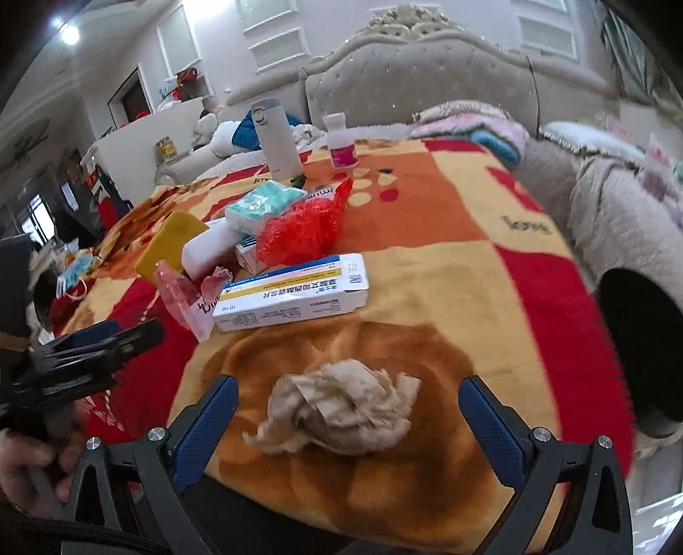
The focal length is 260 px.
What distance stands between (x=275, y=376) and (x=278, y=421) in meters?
0.053

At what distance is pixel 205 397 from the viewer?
85mm

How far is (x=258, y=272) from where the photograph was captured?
9.94 inches

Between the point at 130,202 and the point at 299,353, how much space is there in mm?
1855

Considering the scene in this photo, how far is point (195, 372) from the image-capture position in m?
0.178

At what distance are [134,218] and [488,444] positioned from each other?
804mm

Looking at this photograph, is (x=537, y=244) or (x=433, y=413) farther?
(x=537, y=244)

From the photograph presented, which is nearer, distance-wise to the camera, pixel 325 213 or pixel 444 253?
pixel 444 253

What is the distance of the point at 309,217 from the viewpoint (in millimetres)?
218

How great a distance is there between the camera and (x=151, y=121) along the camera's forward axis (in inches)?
45.66

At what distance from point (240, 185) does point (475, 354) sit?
56.7 cm

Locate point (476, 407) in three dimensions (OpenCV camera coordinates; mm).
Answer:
(52, 41, 88)

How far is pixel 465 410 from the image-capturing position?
9.7 centimetres

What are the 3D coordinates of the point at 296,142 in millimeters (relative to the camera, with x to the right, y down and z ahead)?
(-256, -886, 1240)

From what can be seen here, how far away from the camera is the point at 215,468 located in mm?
123

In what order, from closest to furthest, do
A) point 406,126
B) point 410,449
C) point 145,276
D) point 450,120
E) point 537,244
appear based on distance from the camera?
point 410,449 < point 537,244 < point 145,276 < point 450,120 < point 406,126

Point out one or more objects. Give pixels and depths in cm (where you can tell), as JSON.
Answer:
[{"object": "red plastic bag", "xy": [303, 231], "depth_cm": 21.3}, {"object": "black bin", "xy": [640, 342]}, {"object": "yellow sponge", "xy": [171, 248], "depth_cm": 25.4}, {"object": "teal tissue pack", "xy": [261, 205], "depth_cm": 22.5}, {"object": "blanket-covered table", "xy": [448, 273], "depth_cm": 18.7}, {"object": "white medicine box", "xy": [295, 295], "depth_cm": 18.7}]

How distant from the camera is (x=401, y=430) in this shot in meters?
0.105
